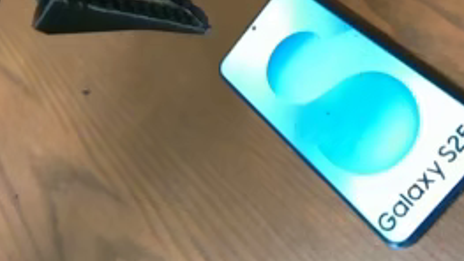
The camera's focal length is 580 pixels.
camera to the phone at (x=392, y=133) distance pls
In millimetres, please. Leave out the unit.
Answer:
282
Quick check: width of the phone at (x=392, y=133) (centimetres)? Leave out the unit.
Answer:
7.7
